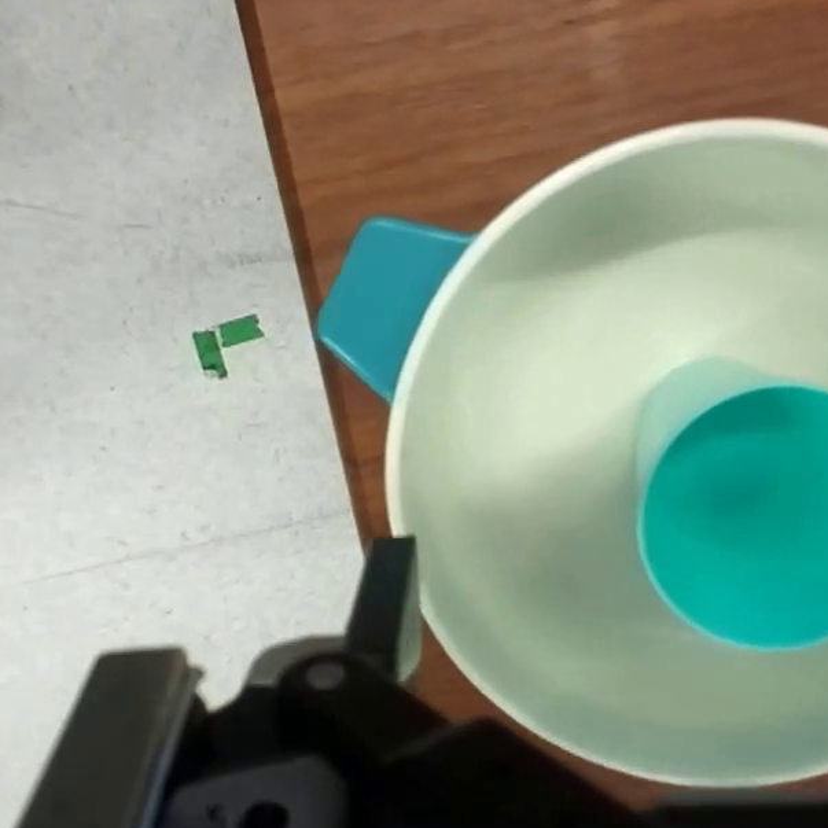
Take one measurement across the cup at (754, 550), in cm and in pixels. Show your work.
Physical span ≈ 4.8 cm
Endpoints: (725, 642), (807, 387)
Apparent span = √((807 − 725)² + (642 − 387)²) = 268 px
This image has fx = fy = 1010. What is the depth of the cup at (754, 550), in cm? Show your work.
Distance from the camera = focal length × physical span / apparent span = 1010 × 4.8 / 268 = 18.1 cm
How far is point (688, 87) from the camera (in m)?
0.23
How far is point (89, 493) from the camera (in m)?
1.05
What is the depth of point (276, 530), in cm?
104.2
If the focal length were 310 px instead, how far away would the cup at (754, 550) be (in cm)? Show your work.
Distance from the camera = focal length × physical span / apparent span = 310 × 4.8 / 268 = 5.6 cm
